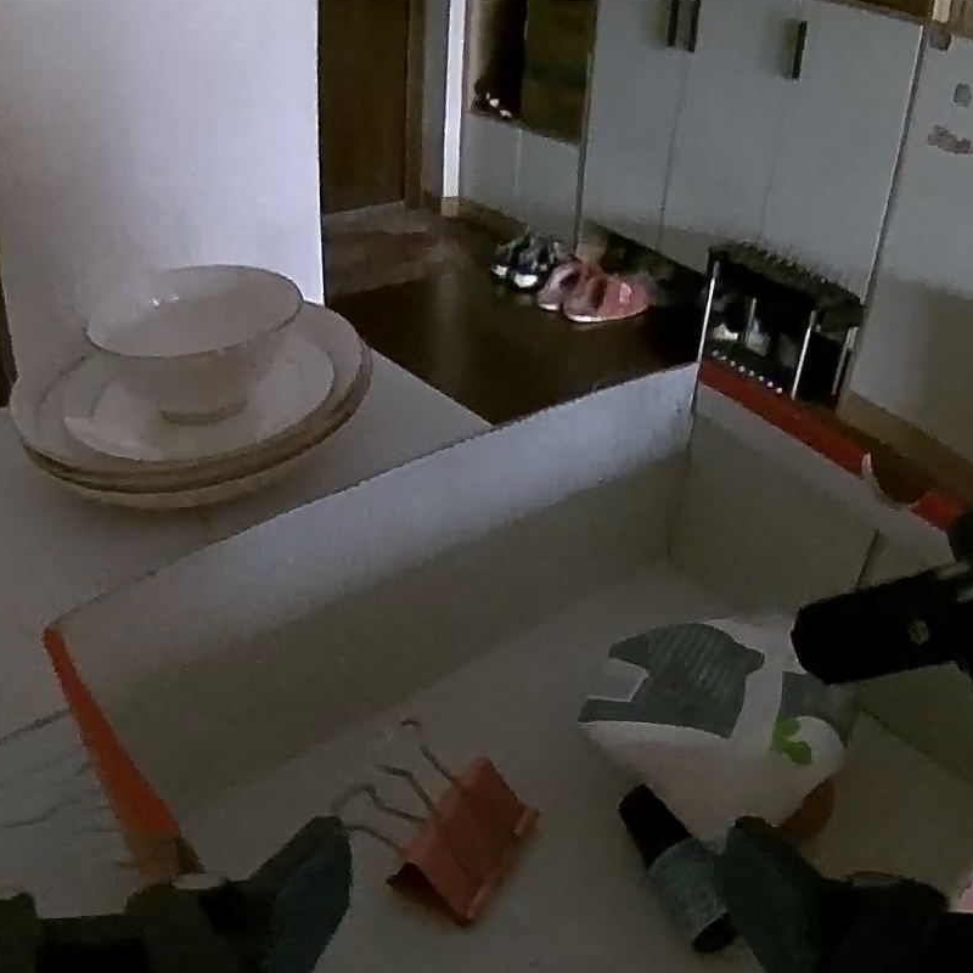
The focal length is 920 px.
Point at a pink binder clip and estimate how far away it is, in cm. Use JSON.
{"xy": [457, 858], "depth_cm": 29.7}
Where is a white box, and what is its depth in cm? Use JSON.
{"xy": [463, 589], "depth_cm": 35.9}
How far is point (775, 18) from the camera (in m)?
1.729
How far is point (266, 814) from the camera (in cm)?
32.2
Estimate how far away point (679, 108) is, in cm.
207.2
